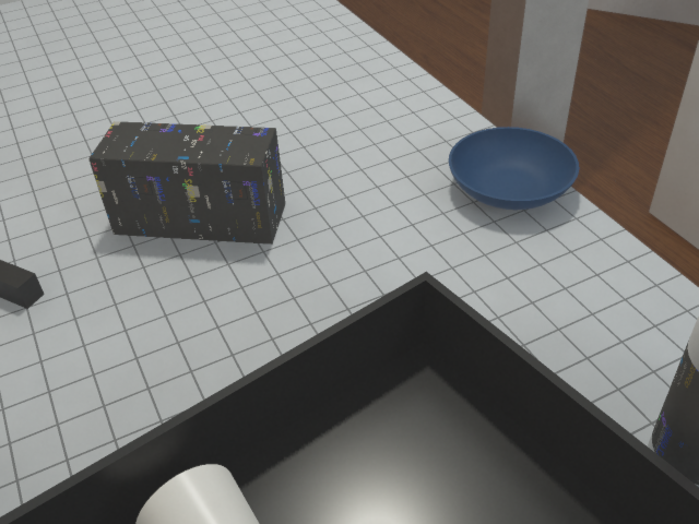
(1) Between the bowl at pixel [513, 167] and the box at pixel [190, 181], which is at greater depth?
Solution: the bowl
(2) How far off is pixel [523, 417] from whoever took this picture? No need to be exact. Say it as you would aloud.
Solution: fifty-six centimetres
(3) Is pixel [130, 228] or is pixel [543, 424] the farther one from the camera?
Solution: pixel [130, 228]
(4) Between pixel [480, 366] and the bowl at pixel [513, 167], what's the distance? No need to be exact. Say it as you would aloud.
Solution: thirty-one centimetres
(5) the depth at pixel [265, 353]? No need to be exact. Say it as you would aloud.
Solution: sixty-four centimetres
(6) What's the camera's distance to pixel [480, 366]? No need to be exact. Say it as you would aloud.
Solution: fifty-eight centimetres
